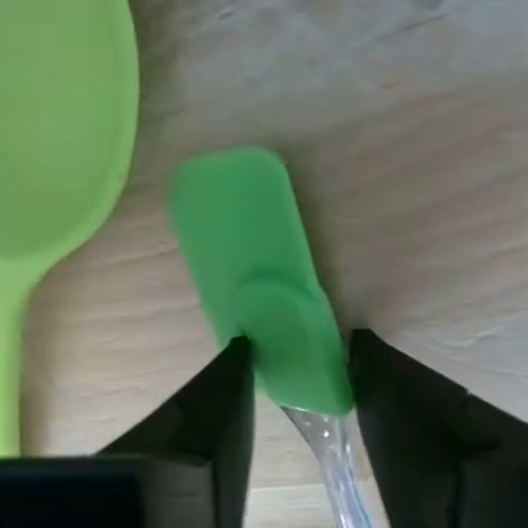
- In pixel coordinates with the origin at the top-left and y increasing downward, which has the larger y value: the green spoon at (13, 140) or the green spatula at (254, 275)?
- The green spatula
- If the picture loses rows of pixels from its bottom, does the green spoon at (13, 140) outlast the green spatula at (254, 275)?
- Yes
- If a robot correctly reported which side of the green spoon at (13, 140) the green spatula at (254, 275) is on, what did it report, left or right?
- Right
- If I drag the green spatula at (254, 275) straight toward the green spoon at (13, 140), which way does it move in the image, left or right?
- Left
